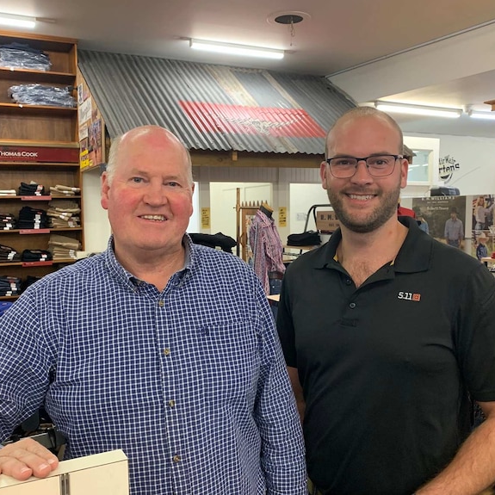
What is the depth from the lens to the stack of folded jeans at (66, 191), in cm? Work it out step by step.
Opposite edges: (49, 190), (80, 191)
Real span across the line of sight ≈ 37.8 cm
Apparent span = sqrt((80 - 49)^2 + (191 - 190)^2) = 31 px
Focal length ≈ 520 px
Distance from the camera = focal length * real span / apparent span = 520 * 37.8 / 31 = 634.1 cm
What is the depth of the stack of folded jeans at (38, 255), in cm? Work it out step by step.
Opposite edges: (21, 255), (51, 255)
Real span across the line of sight ≈ 35.2 cm
Apparent span = 51 - 21 = 30 px
Distance from the camera = focal length * real span / apparent span = 520 * 35.2 / 30 = 610.1 cm
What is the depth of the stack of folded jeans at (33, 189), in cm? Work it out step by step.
Opposite edges: (17, 192), (48, 192)
Real span across the line of sight ≈ 36.0 cm
Apparent span = 48 - 17 = 31 px
Distance from the camera = focal length * real span / apparent span = 520 * 36.0 / 31 = 603.9 cm
